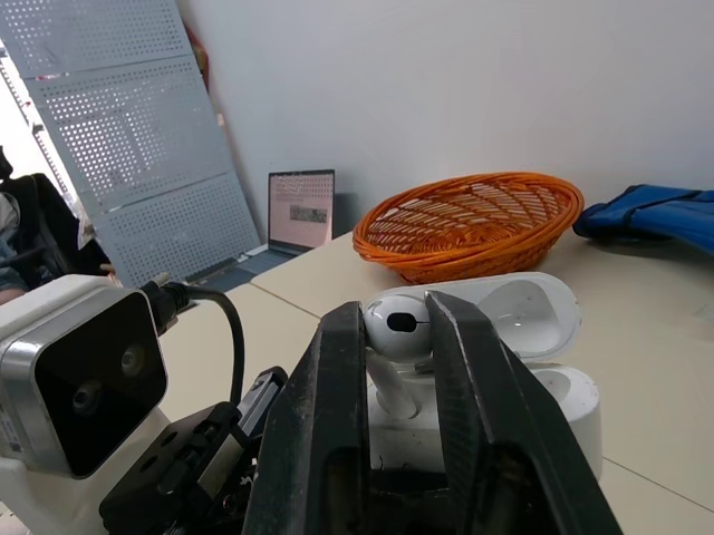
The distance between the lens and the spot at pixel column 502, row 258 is 0.462 m.
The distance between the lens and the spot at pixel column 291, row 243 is 1.123 m.
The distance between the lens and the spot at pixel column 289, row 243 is 1.132 m.
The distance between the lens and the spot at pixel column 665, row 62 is 0.487 m.
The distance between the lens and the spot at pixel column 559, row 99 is 0.586 m.
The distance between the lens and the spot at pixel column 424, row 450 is 0.100 m.
